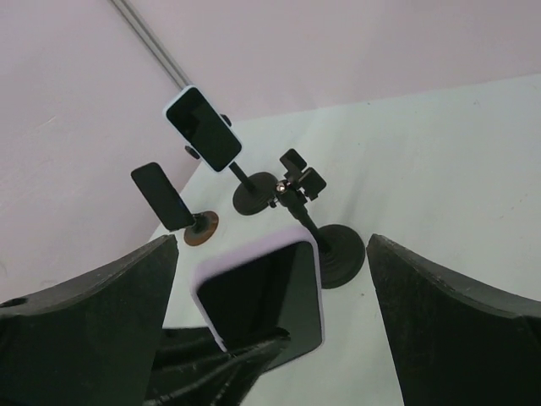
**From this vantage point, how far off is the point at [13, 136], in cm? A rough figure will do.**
Roughly 65 cm.

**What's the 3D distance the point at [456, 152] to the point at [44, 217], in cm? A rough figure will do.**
It comes to 81 cm.

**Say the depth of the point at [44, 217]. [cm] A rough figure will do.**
Estimated at 70 cm.

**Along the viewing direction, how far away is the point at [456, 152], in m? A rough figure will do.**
Around 0.54 m.

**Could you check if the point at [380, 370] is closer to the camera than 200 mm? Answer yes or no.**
no

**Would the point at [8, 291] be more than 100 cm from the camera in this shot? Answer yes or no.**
no

